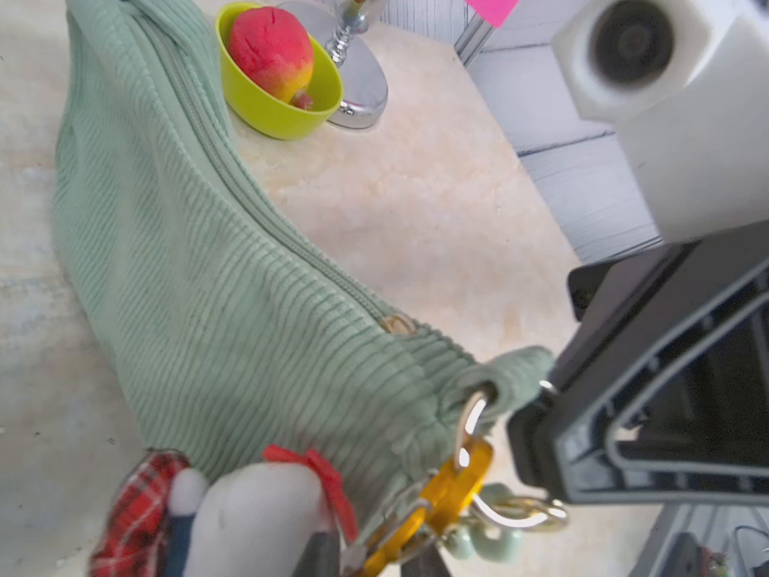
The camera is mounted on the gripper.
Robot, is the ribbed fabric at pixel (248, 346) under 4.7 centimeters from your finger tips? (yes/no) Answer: no
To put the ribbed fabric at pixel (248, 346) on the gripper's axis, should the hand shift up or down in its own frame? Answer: up
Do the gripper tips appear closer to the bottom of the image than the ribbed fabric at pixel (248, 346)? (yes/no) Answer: yes
